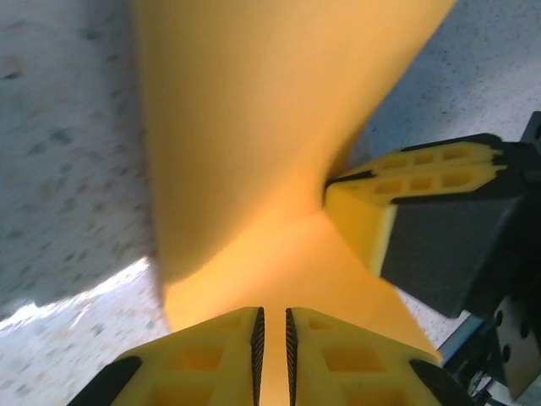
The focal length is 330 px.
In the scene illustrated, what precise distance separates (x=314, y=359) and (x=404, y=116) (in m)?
0.145

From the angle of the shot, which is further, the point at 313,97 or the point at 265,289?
the point at 265,289

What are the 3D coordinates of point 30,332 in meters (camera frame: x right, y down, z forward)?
(-0.068, 0.037, 0.093)

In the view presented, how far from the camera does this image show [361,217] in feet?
0.417

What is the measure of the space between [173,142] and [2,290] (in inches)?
2.37

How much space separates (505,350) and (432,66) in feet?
0.450

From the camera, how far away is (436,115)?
189mm

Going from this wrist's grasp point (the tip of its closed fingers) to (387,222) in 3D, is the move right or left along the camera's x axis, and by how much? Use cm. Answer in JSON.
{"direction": "right", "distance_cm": 4.0}

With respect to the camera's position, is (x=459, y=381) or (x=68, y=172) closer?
(x=68, y=172)

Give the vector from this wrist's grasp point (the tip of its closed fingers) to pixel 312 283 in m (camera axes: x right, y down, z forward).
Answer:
(0.019, 0.005, 0.068)

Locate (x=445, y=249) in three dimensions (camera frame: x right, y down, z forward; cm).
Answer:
(6.0, 1.6, 11.3)

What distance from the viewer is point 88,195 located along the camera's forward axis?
9.2 cm

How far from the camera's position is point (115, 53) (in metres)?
0.086

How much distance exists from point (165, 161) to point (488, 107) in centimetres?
22.8

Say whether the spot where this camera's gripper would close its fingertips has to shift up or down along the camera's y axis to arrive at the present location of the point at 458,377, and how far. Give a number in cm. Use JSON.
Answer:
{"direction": "down", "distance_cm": 14.8}

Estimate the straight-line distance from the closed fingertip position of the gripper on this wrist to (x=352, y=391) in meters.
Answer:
0.039

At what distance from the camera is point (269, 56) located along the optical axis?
0.103m

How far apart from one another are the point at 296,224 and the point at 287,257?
0.016 meters

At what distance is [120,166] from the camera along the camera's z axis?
95mm

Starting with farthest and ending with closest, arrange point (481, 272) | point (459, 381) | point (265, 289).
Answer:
point (459, 381) → point (265, 289) → point (481, 272)

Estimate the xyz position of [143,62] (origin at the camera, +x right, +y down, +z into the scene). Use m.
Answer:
(-0.035, -0.039, 0.090)

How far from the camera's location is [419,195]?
113 millimetres

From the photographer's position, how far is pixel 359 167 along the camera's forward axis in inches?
5.87

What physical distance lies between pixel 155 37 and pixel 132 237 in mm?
58

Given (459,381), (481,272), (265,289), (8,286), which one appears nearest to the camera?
(8,286)

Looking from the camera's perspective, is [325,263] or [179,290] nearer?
[179,290]

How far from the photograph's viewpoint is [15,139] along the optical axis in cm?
7.9
